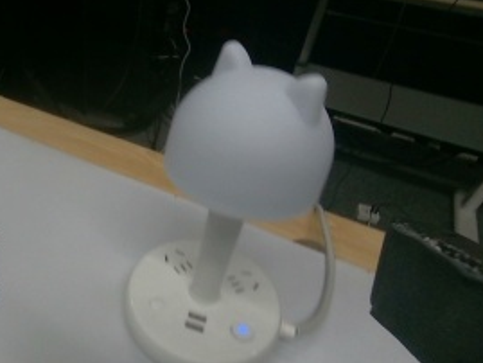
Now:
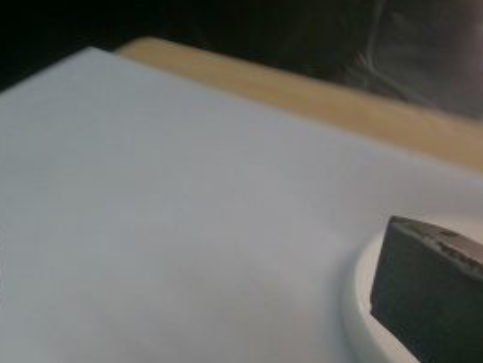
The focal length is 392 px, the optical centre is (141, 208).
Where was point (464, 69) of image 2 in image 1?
hidden
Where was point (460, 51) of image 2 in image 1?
hidden
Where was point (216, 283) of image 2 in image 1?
[38, 305]
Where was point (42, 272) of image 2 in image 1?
out of view
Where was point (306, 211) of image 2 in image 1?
[105, 244]
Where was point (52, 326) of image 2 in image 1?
out of view
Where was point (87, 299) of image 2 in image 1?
out of view
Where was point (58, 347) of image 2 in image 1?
out of view
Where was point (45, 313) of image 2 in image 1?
out of view
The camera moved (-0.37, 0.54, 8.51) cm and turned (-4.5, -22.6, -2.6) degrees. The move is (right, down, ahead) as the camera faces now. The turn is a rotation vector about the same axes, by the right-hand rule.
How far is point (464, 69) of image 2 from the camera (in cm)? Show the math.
Match in image 1: hidden, so can't triangulate
Estimated depth ≈ 148.1 cm
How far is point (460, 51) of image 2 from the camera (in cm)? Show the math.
Match in image 1: hidden, so can't triangulate
Estimated depth ≈ 156.5 cm
